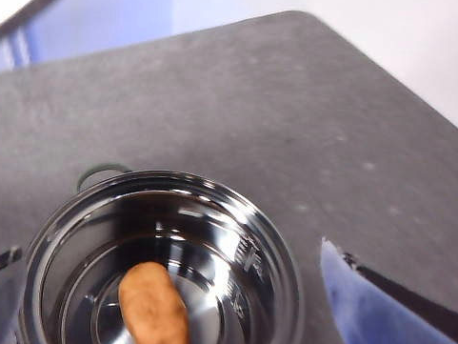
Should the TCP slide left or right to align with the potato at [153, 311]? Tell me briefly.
The side of the gripper that the potato at [153, 311] is on is the left.
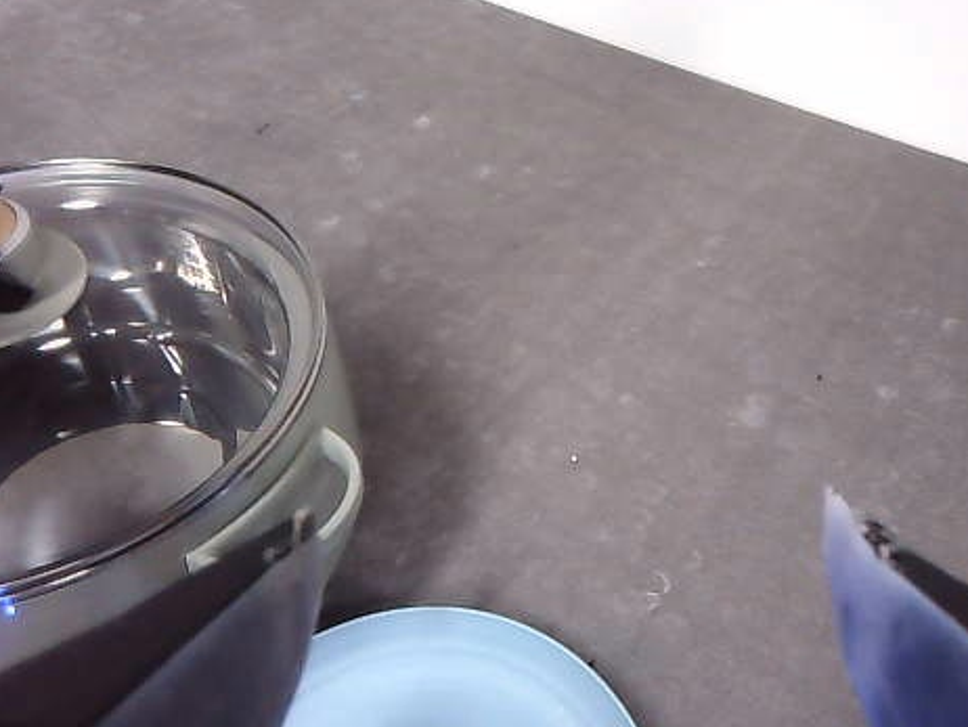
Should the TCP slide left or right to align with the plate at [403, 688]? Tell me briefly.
The side of the gripper that the plate at [403, 688] is on is the left.
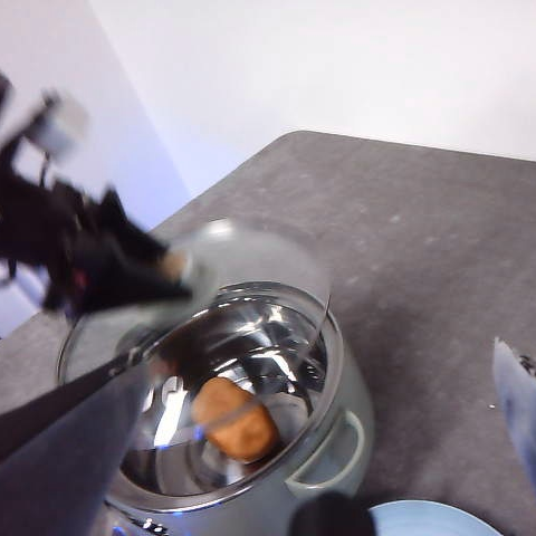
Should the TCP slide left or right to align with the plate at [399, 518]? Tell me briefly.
The side of the gripper that the plate at [399, 518] is on is the right.
